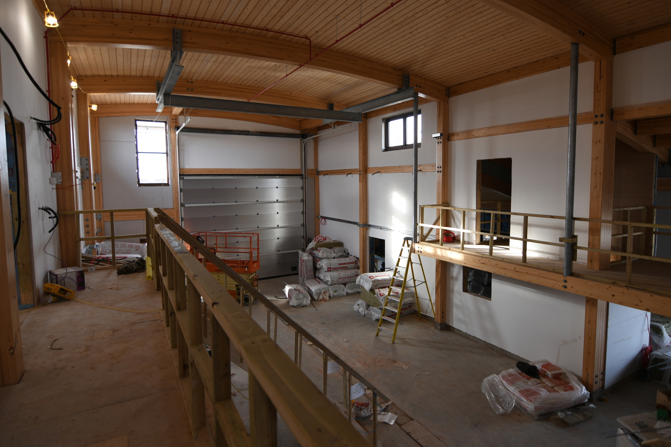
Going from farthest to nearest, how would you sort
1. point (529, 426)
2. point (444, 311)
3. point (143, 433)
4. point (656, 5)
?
point (444, 311), point (529, 426), point (656, 5), point (143, 433)

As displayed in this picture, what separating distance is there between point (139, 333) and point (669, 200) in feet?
41.8

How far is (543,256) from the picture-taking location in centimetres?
665

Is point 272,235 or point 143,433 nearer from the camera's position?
point 143,433

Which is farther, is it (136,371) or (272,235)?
(272,235)

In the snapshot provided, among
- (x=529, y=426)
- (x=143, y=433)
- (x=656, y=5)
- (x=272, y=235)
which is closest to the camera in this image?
(x=143, y=433)

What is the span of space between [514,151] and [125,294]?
22.6ft

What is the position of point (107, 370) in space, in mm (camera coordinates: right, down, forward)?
(-1638, 1061, 2835)

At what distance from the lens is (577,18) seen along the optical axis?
188 inches

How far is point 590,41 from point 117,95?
36.6 ft

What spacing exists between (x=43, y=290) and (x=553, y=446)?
6869 mm

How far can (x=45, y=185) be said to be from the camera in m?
5.38

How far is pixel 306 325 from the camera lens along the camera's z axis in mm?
9743

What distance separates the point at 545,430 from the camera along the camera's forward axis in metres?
5.34

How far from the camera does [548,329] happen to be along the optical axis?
21.7 feet

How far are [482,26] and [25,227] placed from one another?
639 centimetres

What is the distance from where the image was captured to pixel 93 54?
701 centimetres

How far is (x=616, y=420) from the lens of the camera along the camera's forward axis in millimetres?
5346

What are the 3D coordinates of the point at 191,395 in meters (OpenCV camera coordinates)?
(-0.80, 0.96, 2.17)

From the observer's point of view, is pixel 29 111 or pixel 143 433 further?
pixel 29 111

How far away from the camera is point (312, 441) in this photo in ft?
2.12

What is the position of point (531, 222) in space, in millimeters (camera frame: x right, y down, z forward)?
(3715, -29, 6848)

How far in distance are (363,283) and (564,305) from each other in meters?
5.14
